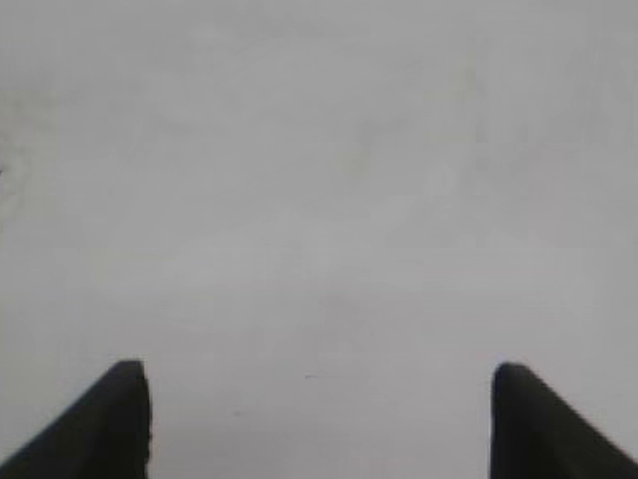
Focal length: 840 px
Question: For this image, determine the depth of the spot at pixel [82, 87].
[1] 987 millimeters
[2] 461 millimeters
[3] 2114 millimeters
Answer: [2]

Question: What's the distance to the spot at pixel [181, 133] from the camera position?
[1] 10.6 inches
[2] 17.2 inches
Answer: [2]

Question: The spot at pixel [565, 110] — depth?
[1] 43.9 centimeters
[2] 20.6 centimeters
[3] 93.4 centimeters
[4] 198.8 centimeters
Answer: [1]

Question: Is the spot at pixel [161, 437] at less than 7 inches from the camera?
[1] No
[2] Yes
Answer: [1]

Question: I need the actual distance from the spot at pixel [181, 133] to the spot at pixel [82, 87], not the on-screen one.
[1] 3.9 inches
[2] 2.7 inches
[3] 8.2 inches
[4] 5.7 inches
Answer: [2]

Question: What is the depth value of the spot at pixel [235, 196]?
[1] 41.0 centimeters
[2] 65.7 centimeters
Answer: [1]

